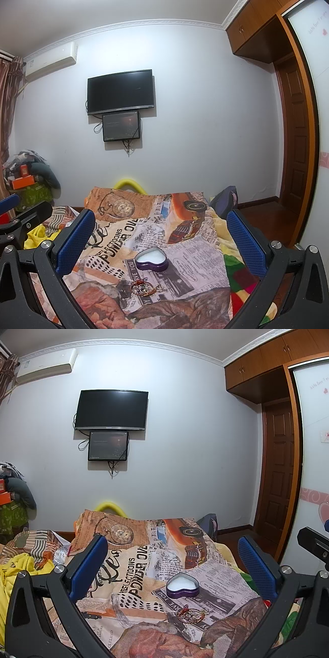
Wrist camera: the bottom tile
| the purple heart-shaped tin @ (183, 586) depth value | 42.2 cm |
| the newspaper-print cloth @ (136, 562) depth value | 54.1 cm |
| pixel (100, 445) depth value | 137.5 cm |
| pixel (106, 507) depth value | 154.9 cm |
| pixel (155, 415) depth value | 153.5 cm |
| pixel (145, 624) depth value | 25.3 cm |
